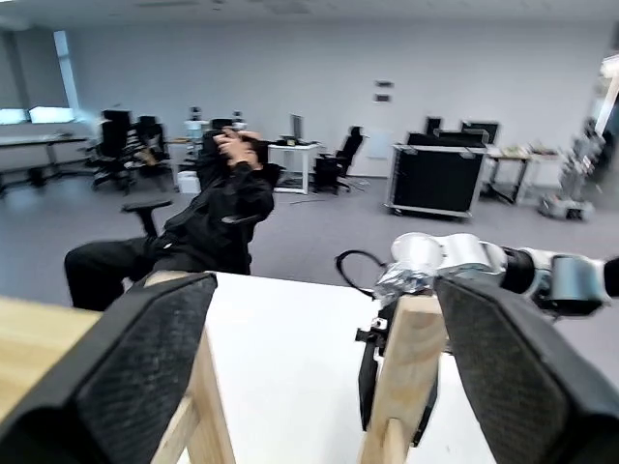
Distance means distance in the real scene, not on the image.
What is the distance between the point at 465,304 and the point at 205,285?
75 millimetres

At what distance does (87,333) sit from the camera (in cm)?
5.8

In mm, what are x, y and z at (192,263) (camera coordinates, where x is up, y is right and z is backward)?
(-42, -503, -1181)

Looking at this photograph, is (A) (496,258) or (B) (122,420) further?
(A) (496,258)

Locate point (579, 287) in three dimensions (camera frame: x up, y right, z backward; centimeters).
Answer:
(-3.9, 29.3, -32.6)

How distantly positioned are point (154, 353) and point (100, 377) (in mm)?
15

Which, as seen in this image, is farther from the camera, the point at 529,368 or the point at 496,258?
the point at 496,258

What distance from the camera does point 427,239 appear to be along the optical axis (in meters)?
0.32

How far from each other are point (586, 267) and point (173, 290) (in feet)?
1.42

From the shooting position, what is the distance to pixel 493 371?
66mm

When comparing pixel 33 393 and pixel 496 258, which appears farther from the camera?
pixel 496 258

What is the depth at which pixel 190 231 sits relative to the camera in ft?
4.22

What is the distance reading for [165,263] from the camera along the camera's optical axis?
1159 millimetres

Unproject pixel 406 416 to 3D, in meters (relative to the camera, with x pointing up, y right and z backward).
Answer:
(-0.121, 0.066, -0.218)

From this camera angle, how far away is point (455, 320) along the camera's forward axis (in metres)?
0.08

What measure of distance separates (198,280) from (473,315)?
75 mm

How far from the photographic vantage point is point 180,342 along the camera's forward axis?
0.07m

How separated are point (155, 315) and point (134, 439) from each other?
24 mm

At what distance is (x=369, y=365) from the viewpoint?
0.28 metres

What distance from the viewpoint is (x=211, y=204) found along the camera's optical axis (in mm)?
1336

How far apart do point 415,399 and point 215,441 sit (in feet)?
0.51
